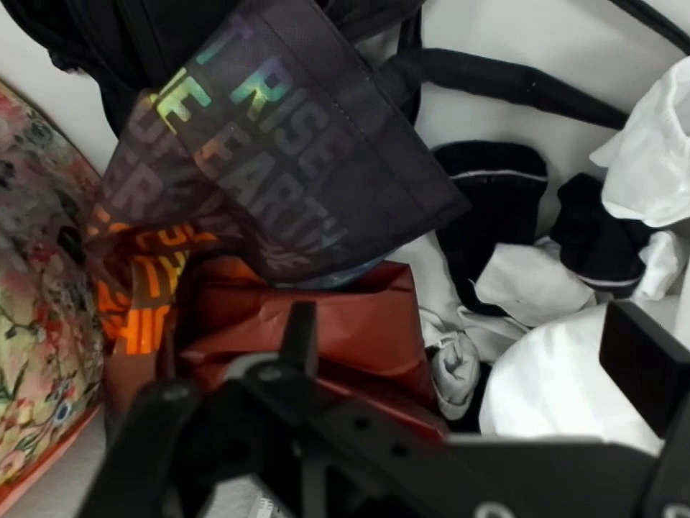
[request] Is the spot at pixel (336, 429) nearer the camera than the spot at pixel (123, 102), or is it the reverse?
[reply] the spot at pixel (336, 429)
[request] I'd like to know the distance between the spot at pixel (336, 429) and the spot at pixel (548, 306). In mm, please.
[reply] 347 mm
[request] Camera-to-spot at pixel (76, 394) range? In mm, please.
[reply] 389 mm
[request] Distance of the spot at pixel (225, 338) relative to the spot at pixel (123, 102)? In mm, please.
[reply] 184 mm
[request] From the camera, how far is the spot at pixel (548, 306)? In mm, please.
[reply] 400 mm
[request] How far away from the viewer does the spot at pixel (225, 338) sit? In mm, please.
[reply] 400 mm
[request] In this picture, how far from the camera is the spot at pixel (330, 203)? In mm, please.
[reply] 314 mm
